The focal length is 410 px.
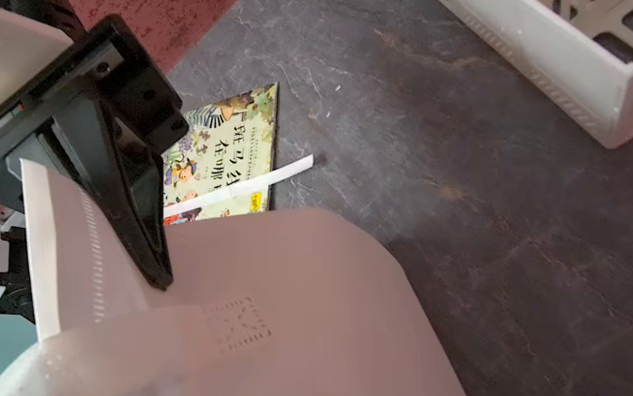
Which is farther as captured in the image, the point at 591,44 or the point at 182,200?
the point at 182,200

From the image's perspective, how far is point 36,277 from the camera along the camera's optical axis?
123 mm

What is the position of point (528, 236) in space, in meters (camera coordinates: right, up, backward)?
(0.144, -0.026, -0.331)

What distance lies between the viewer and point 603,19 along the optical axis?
0.353 metres

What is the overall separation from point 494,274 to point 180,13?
53.3 cm

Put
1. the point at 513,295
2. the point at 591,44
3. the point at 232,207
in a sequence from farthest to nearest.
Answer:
1. the point at 232,207
2. the point at 513,295
3. the point at 591,44

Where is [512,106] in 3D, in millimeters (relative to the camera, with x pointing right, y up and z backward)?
(148, 67, -365)

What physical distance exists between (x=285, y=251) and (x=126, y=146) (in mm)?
95

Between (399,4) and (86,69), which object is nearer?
(86,69)

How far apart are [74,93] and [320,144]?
0.293m

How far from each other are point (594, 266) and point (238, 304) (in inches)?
9.83

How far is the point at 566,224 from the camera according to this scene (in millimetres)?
325

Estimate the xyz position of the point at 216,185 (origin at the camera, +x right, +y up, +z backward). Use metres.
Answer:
(-0.121, 0.014, -0.468)

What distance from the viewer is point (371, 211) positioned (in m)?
0.385

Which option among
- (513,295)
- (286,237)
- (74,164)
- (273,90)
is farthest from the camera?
(273,90)

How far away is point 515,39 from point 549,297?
0.567 feet

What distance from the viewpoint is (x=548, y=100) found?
35.6 centimetres

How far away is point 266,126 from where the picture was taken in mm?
465

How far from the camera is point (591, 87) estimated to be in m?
0.292

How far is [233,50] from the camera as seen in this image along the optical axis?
0.536 m

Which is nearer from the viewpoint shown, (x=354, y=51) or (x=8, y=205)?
(x=8, y=205)

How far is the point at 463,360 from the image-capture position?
321mm

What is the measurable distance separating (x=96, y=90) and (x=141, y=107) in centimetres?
3.5
